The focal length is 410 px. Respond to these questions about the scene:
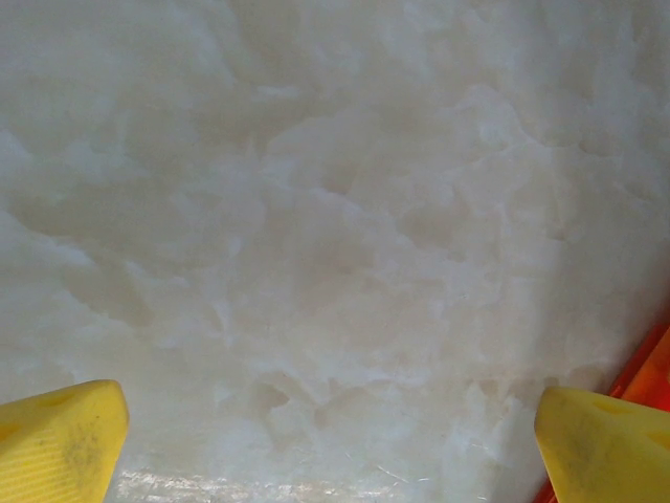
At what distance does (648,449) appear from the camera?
64 millimetres

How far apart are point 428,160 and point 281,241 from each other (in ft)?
0.225

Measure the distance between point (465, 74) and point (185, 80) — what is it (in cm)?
11.1

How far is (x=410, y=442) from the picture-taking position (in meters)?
0.168

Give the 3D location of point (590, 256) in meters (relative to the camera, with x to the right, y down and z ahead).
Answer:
(0.127, 0.001, 0.197)

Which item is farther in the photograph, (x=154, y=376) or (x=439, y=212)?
(x=439, y=212)

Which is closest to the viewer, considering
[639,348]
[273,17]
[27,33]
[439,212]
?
[27,33]

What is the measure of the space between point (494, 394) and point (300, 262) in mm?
107

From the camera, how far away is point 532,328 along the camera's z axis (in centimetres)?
18.6

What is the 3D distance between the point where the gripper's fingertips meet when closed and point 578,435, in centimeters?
5.0

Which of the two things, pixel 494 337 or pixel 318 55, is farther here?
pixel 494 337

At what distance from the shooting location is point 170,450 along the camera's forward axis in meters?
0.137

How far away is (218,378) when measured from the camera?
0.142 meters

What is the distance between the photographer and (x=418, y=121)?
6.43 inches

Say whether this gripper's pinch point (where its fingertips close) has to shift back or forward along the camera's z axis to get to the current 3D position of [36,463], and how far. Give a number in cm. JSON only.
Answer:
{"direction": "back", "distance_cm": 2.7}

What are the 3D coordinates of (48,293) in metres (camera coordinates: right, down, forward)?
(-0.085, 0.012, 0.124)

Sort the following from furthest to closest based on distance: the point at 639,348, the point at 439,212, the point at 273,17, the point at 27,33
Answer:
the point at 639,348, the point at 439,212, the point at 273,17, the point at 27,33

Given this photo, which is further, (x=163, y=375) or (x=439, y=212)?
(x=439, y=212)

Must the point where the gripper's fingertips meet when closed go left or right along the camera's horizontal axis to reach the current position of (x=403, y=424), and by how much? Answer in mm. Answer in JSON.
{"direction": "right", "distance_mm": 30}

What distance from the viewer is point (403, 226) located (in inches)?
6.41

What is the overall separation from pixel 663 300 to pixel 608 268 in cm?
4.4

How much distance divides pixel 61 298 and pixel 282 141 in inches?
3.43

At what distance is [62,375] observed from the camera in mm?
126

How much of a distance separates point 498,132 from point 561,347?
0.342 feet

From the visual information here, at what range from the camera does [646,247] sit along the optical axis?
0.209 metres

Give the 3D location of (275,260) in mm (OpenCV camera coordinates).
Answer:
(-19, 2, 147)

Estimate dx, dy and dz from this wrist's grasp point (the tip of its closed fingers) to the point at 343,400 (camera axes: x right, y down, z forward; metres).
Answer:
(0.005, 0.021, 0.064)
